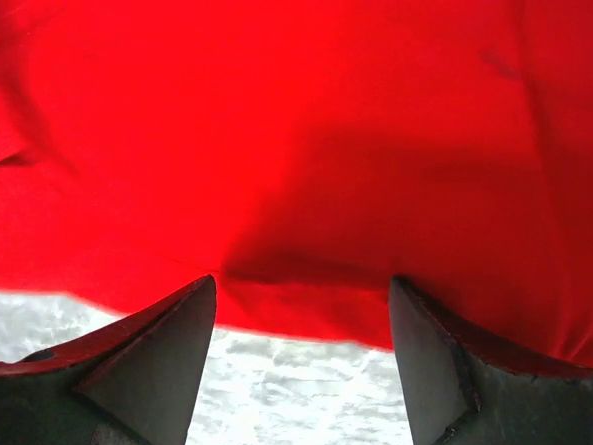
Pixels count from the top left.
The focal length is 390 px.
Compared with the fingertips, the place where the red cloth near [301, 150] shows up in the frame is higher.
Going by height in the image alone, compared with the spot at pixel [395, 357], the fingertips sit higher.
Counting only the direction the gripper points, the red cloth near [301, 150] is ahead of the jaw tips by 2.6 centimetres.
